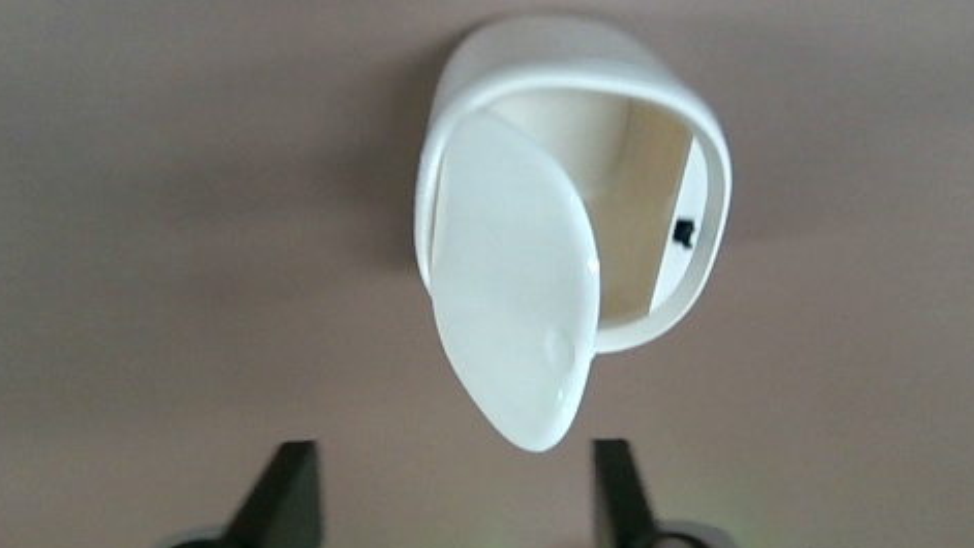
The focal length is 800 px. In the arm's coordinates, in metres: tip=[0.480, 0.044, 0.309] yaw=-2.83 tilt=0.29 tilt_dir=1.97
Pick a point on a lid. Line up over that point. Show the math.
Lid: pixel (513, 261)
Spot straight below the gripper: (474, 131)
Error right in the picture ≈ 0.014 m
Error up in the picture ≈ -0.044 m
Picture right, in the arm's axes = (cos(yaw), sin(yaw)) = (cos(-2.83), sin(-2.83)) = (-0.952, -0.307)
Picture up, in the arm's axes = (-sin(yaw), cos(yaw)) = (0.307, -0.952)
Move = error right × picture right + error up × picture up = 0.014 × (-0.952, -0.307) + (-0.044) × (0.307, -0.952) = (-0.027, 0.038) m
New position = tip + move = (0.480, 0.044) + (-0.027, 0.038) = (0.453, 0.082) m
Distance to move = √((-0.027)² + 0.038²) = 0.047 m
Lined up to begin with (within 0.02 m)? 0.047 ≥ 0.02, so no
